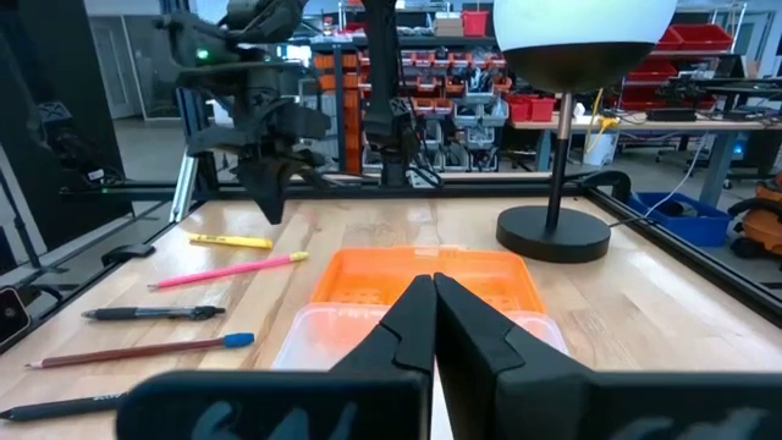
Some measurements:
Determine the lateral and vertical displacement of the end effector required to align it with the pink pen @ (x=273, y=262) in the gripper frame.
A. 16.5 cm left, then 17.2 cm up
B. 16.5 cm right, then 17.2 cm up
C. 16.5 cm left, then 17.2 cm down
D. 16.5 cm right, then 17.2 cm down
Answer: C
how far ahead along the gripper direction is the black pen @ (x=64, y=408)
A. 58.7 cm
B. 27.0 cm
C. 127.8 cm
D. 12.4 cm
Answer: D
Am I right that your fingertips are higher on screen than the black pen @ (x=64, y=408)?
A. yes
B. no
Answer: A
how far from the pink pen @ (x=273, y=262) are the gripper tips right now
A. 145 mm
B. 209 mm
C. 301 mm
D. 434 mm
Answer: D
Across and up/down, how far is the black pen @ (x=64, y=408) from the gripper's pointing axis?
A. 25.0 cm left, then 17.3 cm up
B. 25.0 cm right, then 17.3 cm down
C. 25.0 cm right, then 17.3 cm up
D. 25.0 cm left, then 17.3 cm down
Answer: D
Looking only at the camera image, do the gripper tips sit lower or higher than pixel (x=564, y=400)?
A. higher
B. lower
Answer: A
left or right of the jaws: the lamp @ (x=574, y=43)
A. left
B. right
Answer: B
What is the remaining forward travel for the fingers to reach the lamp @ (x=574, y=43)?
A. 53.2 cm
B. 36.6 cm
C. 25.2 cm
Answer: B
